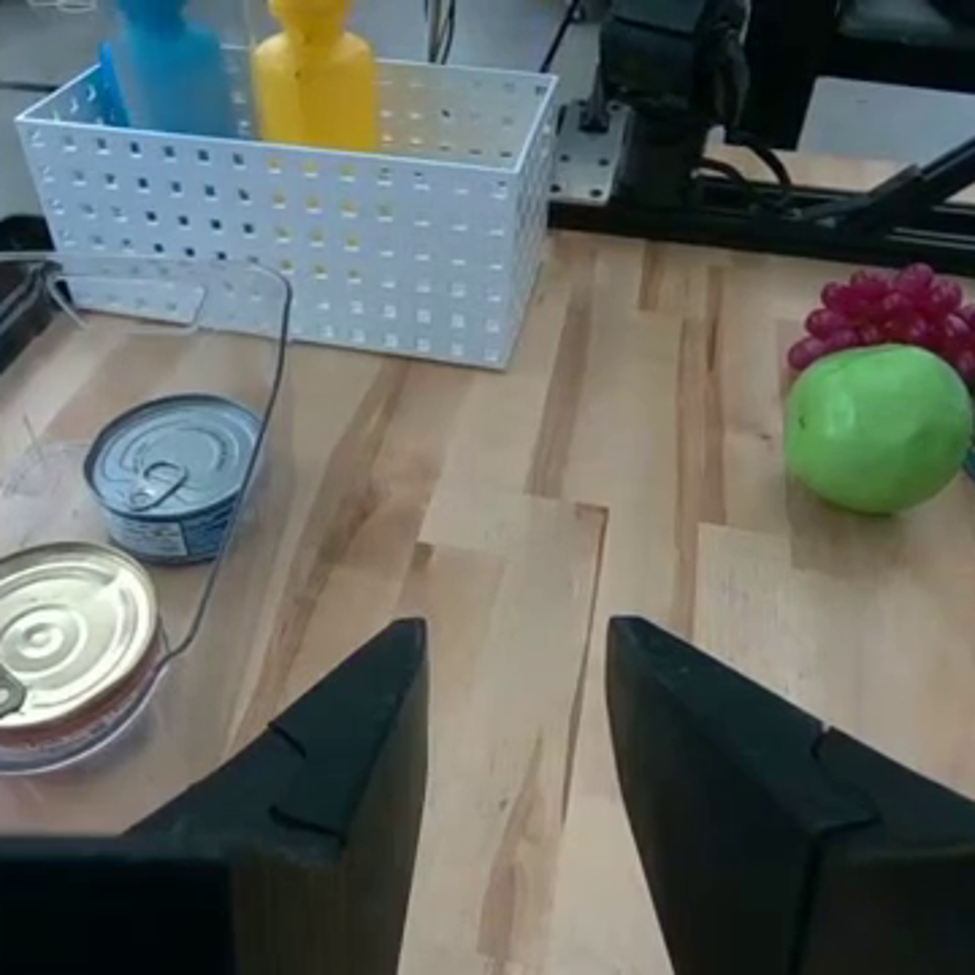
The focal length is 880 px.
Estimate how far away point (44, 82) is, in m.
3.236
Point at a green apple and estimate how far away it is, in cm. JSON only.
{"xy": [878, 404], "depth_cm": 39.1}
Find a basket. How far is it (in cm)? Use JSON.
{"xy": [396, 228], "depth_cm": 46.7}
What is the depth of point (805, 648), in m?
0.377
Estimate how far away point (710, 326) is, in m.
0.552
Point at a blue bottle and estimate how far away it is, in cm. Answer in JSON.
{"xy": [169, 55], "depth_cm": 50.1}
